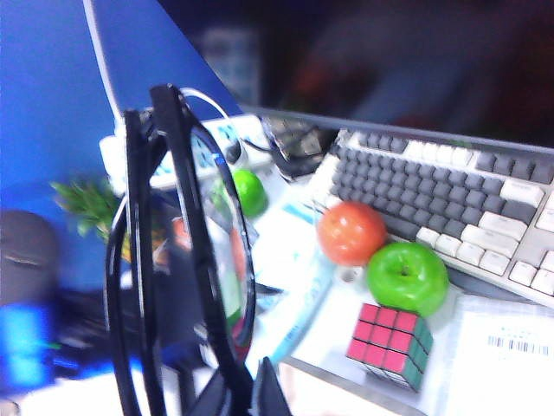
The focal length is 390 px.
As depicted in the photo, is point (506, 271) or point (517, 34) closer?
point (517, 34)

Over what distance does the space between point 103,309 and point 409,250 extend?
0.947 ft

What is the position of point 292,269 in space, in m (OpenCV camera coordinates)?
(0.013, 0.078, 0.495)

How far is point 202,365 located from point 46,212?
0.510 meters

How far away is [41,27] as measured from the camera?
553 millimetres

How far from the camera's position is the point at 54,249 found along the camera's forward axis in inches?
7.81

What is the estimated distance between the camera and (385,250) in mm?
415

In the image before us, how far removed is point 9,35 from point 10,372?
51.6 cm

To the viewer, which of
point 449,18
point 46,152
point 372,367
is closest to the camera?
point 449,18

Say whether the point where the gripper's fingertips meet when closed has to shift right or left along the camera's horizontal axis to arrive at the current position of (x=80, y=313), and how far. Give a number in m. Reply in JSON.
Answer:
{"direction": "left", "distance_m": 0.106}

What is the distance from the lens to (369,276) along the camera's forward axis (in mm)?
414

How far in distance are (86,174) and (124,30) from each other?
23.4cm

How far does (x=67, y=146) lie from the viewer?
2.032 ft

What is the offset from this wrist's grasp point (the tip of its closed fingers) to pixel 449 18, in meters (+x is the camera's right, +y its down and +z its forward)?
(0.101, -0.140, 0.121)

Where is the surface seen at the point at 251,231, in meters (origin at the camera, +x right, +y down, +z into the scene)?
(-0.048, 0.039, 0.612)

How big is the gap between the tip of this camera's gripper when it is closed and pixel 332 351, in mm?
382

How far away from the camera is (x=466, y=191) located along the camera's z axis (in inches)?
16.78

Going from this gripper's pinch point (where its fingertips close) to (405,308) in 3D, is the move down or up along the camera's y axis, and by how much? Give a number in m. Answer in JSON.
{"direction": "down", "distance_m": 0.061}

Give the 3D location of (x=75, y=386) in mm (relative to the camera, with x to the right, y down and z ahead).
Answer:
(-333, 290, 637)

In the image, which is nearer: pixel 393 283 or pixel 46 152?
pixel 393 283

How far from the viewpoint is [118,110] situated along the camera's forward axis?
0.636 meters

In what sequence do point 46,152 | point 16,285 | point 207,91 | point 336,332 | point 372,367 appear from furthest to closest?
1. point 207,91
2. point 46,152
3. point 336,332
4. point 372,367
5. point 16,285

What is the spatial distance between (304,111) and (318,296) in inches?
8.80

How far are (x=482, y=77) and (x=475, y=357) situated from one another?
0.851 feet

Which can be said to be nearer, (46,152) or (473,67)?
(473,67)

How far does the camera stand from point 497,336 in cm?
36.9

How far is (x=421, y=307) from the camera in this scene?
14.94 inches
